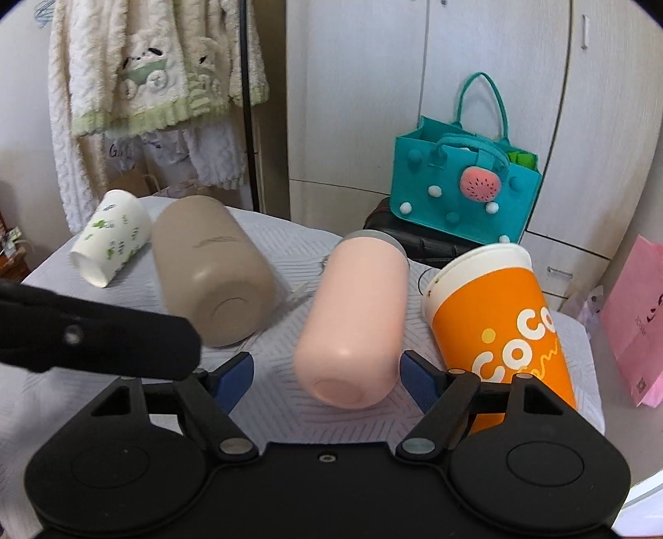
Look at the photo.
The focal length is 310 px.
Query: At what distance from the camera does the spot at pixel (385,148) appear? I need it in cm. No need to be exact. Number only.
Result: 71
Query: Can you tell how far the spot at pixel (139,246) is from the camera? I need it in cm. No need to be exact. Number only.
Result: 27
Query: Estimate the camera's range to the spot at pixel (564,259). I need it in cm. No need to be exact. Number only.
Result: 71
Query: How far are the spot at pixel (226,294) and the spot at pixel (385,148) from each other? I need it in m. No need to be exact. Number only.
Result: 0.68
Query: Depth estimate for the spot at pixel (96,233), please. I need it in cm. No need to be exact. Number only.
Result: 22
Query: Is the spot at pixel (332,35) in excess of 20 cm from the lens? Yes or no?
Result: Yes
